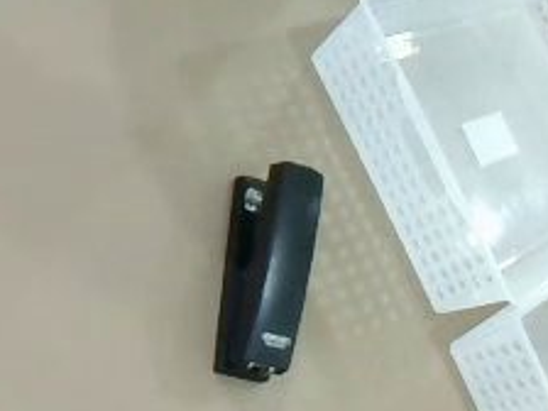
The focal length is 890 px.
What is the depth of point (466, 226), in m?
0.517
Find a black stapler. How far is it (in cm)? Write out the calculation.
Pixel: (270, 267)
Opposite edges: (257, 379), (280, 162)
Size in the image = sqrt((280 - 257)**2 + (379 - 162)**2) = 218 px
True size ~ 11.6 cm
Distance = focal length * true size / size in the image = 890 * 11.6 / 218 = 47.4 cm
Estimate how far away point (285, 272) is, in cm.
46.4
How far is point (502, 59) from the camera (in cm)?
69.1
